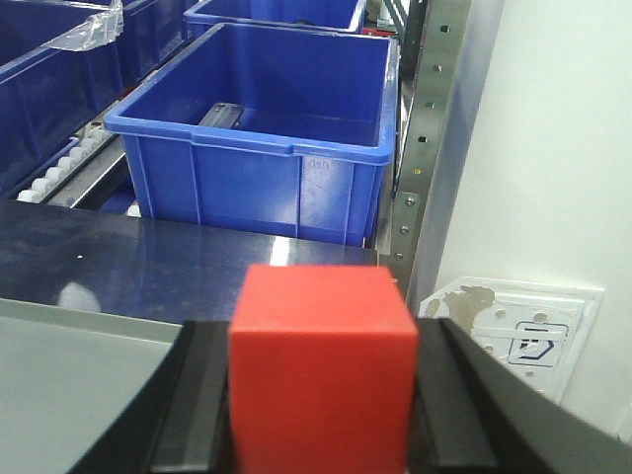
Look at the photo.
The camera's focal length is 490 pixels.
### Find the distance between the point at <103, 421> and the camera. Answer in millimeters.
approximately 384 mm

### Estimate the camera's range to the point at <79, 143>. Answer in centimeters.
approximately 86.3 cm

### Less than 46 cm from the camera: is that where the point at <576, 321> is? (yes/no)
no

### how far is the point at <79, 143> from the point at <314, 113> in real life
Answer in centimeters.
approximately 45.0 cm

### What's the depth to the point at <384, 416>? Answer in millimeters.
approximately 90 mm

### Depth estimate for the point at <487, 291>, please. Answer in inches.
approximately 34.7 in

